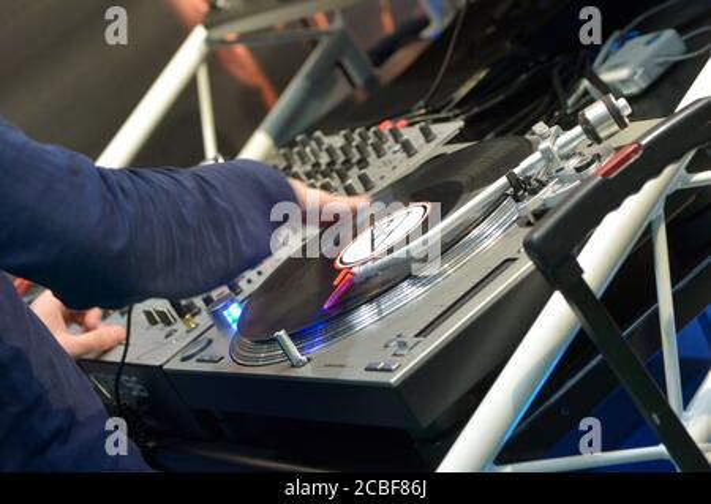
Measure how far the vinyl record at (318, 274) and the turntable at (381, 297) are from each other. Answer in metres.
about 0.119 metres
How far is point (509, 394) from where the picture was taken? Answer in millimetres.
about 946 millimetres
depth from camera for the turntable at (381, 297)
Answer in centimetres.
about 104.6 centimetres
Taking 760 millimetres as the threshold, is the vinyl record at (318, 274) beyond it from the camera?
yes
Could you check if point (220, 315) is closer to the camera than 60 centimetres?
no
